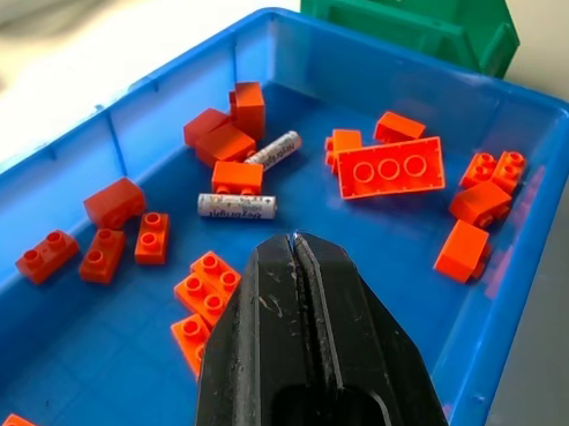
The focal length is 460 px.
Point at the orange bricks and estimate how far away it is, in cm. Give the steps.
Position in the image: (389, 166)
Endpoints: (337, 173), (442, 162)
Apparent size = √((442 - 337)² + (173 - 162)²) = 106 px
True size ≈ 6.0 cm
Depth = focal length · true size / apparent size = 460 · 6.0 / 106 = 26.0 cm
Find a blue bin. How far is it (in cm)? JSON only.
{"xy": [528, 236], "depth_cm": 19.7}
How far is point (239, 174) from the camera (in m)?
0.279
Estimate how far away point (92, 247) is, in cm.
24.9
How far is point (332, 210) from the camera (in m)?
0.280
